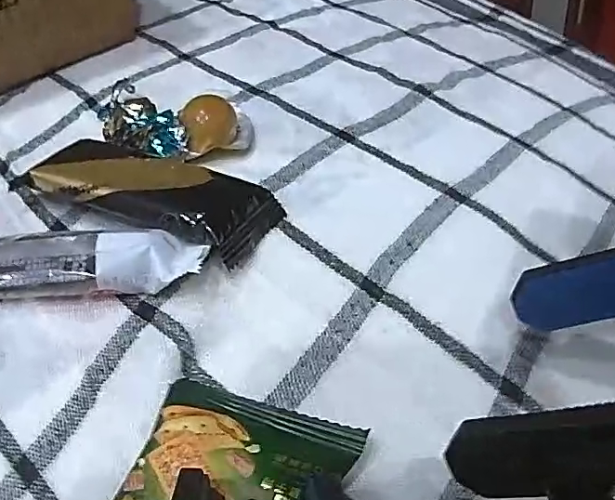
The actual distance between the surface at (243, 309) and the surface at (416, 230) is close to 7 centimetres.
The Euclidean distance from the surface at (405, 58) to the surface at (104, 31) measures 16 centimetres.
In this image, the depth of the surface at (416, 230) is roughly 20 centimetres.
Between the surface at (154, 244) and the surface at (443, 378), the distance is 9 centimetres.
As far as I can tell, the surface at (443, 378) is 16 centimetres from the camera.
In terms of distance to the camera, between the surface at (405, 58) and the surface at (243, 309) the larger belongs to the surface at (405, 58).
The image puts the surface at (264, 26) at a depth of 32 centimetres.
